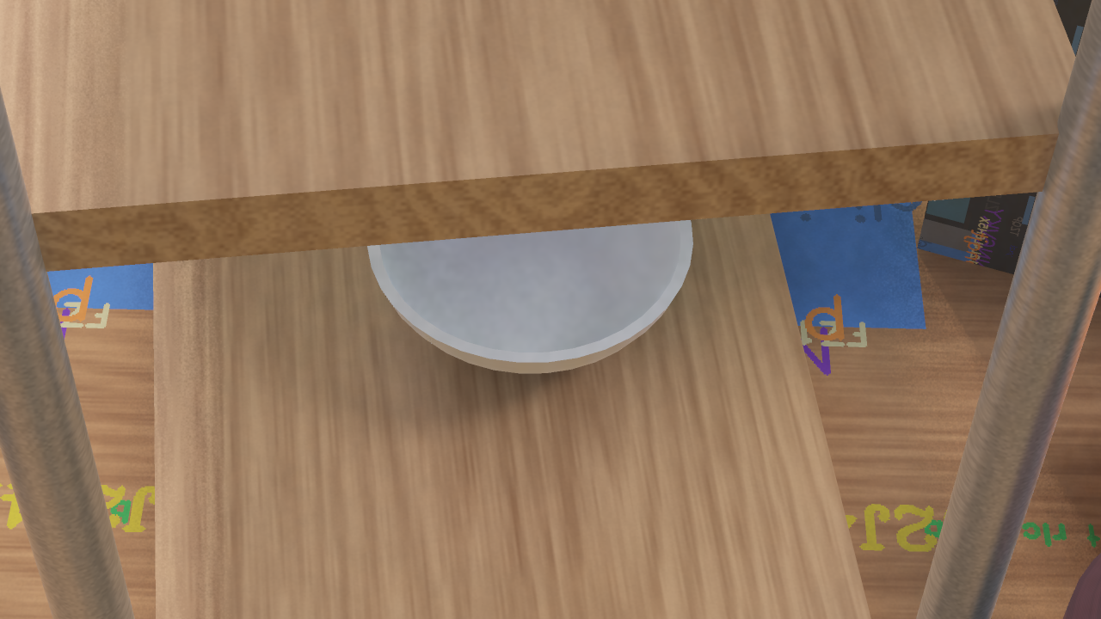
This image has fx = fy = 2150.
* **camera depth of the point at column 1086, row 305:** 34 cm
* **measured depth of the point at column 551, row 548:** 50 cm
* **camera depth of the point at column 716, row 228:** 57 cm
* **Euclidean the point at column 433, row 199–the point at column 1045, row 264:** 10 cm
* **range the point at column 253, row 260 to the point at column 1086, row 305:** 27 cm
